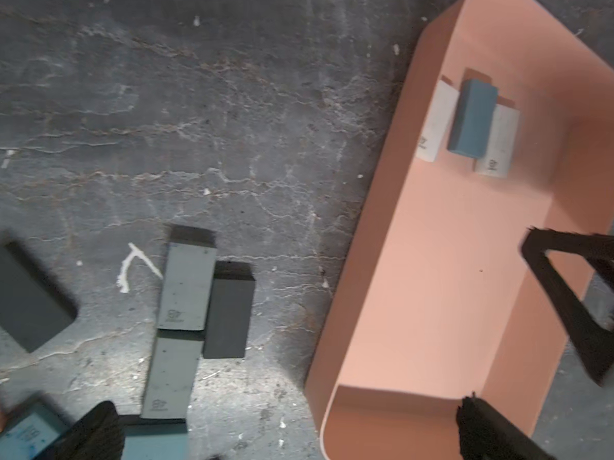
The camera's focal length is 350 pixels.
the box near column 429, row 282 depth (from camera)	25 centimeters.
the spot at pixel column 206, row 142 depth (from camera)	18 centimeters.
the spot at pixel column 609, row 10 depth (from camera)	28 centimeters.
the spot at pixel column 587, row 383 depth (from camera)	36 centimeters.
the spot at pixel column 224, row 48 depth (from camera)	17 centimeters.
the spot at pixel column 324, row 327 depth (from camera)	22 centimeters.
